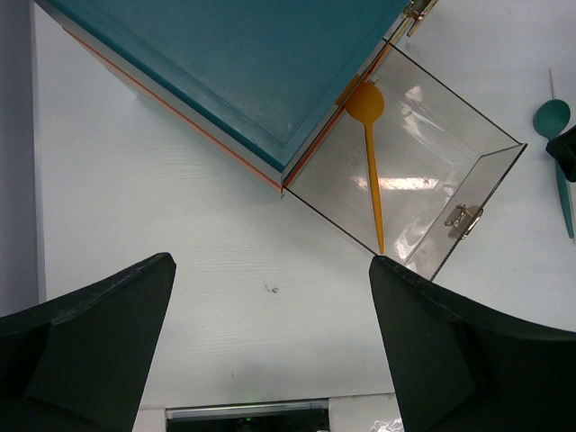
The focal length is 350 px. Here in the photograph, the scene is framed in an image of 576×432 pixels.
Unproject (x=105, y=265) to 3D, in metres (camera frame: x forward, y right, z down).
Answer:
(0.438, -0.225, 0.054)

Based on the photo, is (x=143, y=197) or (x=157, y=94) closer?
(x=157, y=94)

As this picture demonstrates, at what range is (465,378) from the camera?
73mm

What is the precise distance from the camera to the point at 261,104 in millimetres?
208

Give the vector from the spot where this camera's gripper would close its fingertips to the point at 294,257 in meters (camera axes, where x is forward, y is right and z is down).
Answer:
(0.292, 0.018, 0.028)

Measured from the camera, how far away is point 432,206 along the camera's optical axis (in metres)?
0.445

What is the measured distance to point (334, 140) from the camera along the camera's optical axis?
44.6 cm

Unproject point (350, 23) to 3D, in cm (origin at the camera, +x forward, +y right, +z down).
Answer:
(21.2, 4.0, -12.0)

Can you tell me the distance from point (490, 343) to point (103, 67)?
51.8cm

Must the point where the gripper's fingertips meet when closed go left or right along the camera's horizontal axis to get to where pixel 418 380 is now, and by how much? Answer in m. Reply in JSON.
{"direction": "right", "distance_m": 0.043}

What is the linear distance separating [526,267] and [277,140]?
1.334 feet

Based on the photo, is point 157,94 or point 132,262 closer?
point 157,94

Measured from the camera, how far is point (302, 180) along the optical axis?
0.444 m

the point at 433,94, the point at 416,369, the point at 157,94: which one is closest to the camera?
the point at 416,369

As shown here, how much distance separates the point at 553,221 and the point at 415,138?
8.21 inches

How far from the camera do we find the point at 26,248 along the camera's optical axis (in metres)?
0.437

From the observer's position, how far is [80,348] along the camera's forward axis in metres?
0.083

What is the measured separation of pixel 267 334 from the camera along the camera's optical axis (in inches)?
17.21

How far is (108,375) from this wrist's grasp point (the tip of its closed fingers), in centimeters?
7.3

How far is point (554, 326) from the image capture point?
442 millimetres

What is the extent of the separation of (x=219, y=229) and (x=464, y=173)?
321mm

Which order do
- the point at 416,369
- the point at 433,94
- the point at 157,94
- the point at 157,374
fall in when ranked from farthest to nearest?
the point at 157,374 → the point at 433,94 → the point at 157,94 → the point at 416,369

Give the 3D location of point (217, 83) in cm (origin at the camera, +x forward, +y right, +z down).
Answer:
(20.8, -4.0, -8.2)

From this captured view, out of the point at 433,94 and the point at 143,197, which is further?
the point at 143,197

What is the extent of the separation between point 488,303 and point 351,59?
1.234 feet

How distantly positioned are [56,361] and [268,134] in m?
0.161

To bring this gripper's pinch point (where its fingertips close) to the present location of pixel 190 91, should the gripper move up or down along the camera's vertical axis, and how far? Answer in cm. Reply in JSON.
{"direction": "up", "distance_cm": 9.4}
